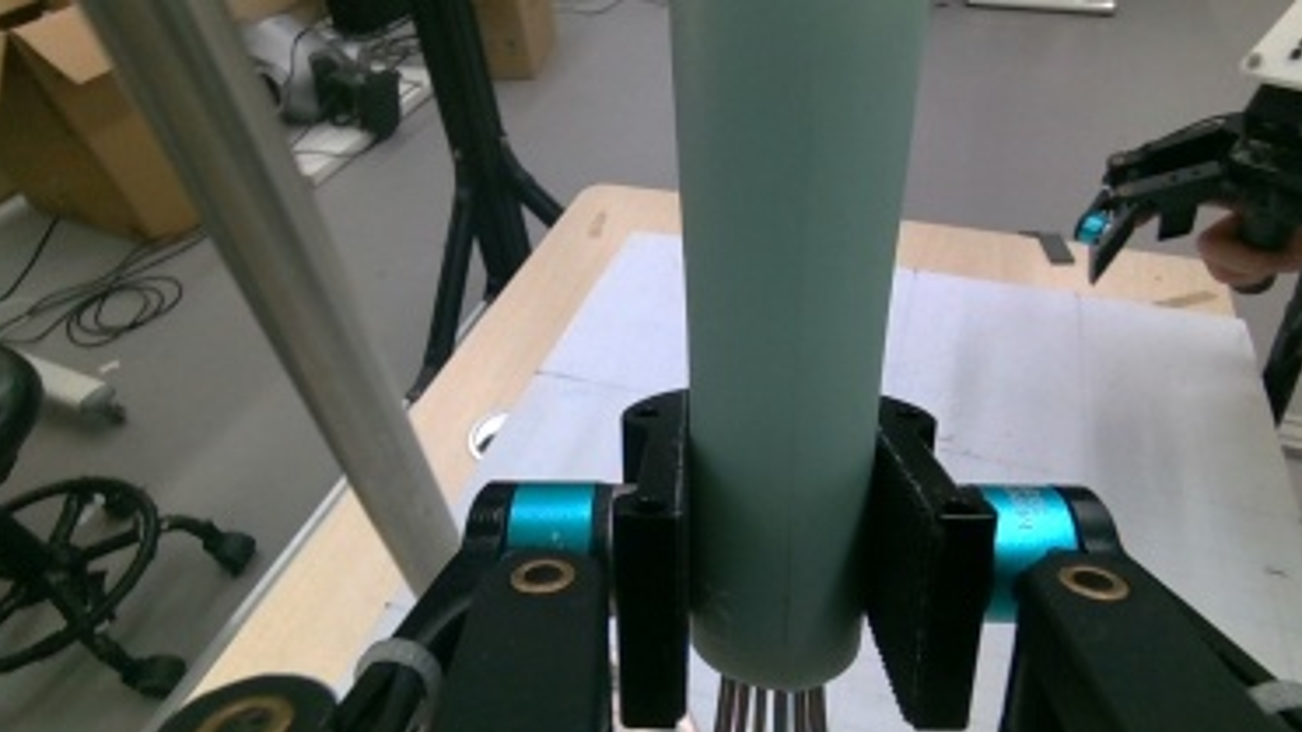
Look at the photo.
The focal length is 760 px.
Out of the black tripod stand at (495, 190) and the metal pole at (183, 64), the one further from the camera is the black tripod stand.
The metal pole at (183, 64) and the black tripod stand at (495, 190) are 55.4 in apart.
